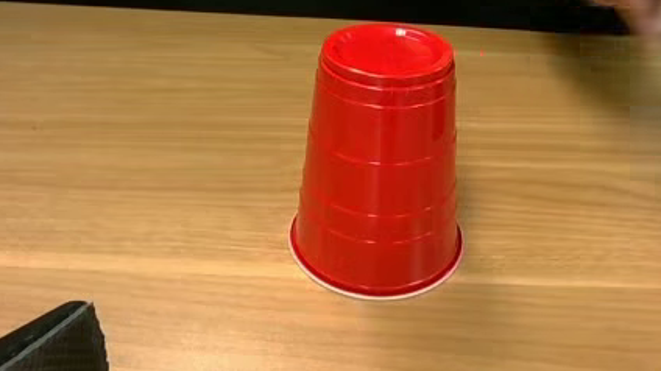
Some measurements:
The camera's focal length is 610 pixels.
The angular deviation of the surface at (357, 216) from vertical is 6 degrees.
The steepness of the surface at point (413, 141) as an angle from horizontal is 81 degrees.
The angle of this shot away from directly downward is 53 degrees.
